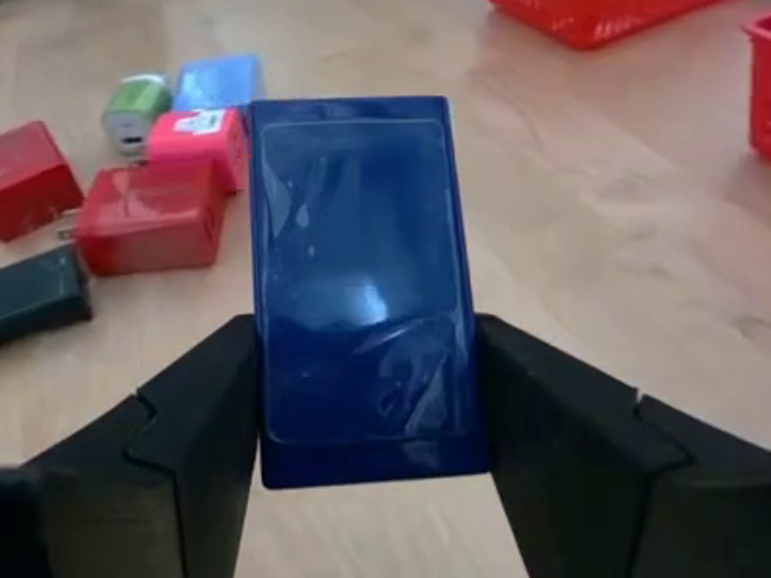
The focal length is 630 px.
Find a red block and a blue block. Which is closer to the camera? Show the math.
Red block: pixel (28, 190), depth ~ 29.2 cm
Blue block: pixel (365, 327), depth ~ 9.3 cm
Compare the depths: 9.3 < 29.2
Closer to the camera: blue block
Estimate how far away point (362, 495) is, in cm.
18.0
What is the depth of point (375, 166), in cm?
10.0
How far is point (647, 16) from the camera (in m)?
0.340
